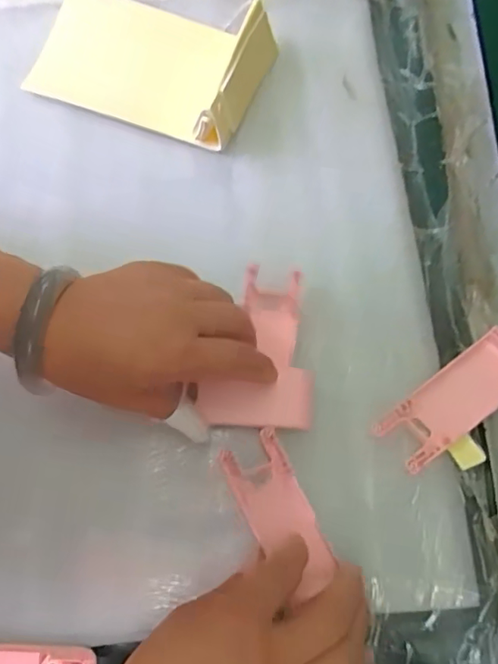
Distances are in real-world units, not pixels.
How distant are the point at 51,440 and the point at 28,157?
0.22 meters

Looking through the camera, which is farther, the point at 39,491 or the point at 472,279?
the point at 472,279

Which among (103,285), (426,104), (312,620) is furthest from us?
(426,104)

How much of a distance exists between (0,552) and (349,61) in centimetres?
45.4

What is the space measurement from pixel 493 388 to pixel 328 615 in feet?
0.58

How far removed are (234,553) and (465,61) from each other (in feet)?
1.39

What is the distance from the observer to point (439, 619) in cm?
29.9

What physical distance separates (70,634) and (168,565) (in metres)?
0.07

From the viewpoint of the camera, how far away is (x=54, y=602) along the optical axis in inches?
11.21

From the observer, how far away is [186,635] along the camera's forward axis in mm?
233

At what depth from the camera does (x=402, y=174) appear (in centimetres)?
42.6

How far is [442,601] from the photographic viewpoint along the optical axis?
302 millimetres

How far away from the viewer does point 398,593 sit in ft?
1.00

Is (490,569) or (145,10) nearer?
(490,569)

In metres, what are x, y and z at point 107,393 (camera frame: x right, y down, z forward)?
(-0.078, 0.034, 0.275)

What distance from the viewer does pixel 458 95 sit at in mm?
457

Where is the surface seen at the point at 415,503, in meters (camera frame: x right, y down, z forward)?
(0.099, 0.105, 0.316)

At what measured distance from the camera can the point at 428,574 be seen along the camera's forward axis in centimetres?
30.7

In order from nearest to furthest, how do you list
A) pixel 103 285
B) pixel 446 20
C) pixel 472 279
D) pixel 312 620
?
pixel 312 620, pixel 103 285, pixel 472 279, pixel 446 20

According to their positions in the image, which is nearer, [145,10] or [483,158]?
[483,158]

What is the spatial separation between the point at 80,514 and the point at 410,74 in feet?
1.39

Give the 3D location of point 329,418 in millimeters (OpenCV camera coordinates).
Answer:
(50, 57, 334)

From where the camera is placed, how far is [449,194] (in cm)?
41.5
